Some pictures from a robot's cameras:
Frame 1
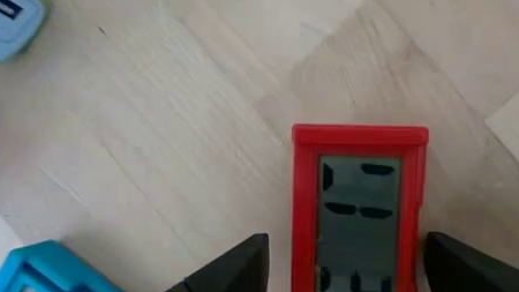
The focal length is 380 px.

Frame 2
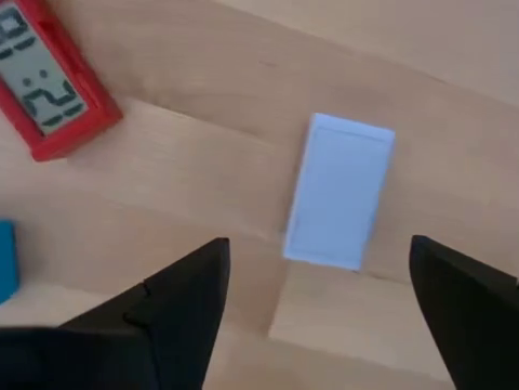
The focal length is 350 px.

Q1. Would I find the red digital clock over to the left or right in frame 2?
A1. Left

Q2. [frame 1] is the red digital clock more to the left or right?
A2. Right

